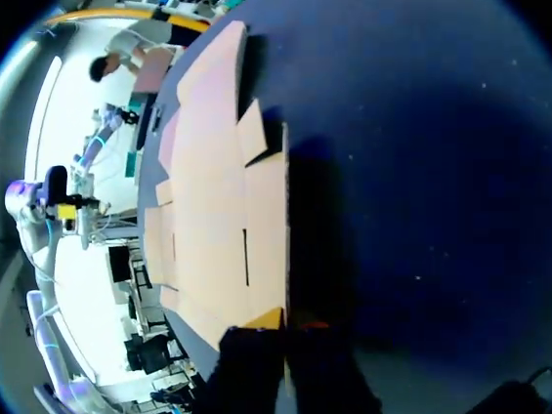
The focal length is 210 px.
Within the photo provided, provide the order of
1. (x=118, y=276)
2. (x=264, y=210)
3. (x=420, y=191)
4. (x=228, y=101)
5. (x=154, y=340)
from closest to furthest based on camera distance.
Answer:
1. (x=420, y=191)
2. (x=264, y=210)
3. (x=228, y=101)
4. (x=118, y=276)
5. (x=154, y=340)

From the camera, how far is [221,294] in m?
0.177

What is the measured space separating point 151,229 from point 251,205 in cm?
28.2

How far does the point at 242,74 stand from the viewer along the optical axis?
0.172 meters

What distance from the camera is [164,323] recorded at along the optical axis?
1.889 m

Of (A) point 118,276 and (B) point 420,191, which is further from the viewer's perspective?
(A) point 118,276

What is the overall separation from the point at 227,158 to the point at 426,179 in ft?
0.492

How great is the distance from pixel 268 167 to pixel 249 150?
0.019 metres

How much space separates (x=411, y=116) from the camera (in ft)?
0.235

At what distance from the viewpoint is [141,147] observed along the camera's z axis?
1.078 meters

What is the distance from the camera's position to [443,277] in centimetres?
5.9

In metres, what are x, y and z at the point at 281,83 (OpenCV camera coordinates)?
(0.003, -0.093, 0.133)

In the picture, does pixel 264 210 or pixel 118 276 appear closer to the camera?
pixel 264 210

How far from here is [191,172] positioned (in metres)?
0.228

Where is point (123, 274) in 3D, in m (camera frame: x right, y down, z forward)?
(-1.511, 0.613, 1.518)

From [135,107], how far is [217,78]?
2.142 metres

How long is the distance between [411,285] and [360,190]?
0.050 metres

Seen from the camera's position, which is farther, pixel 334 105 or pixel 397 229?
pixel 334 105

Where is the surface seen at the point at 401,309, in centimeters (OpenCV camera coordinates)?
(5.6, 4.4, 7.1)

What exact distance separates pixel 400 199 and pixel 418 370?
0.086 meters

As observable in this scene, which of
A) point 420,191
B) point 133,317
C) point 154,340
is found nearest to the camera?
point 420,191

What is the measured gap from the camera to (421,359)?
5.7cm

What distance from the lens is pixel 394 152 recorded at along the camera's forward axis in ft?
0.258
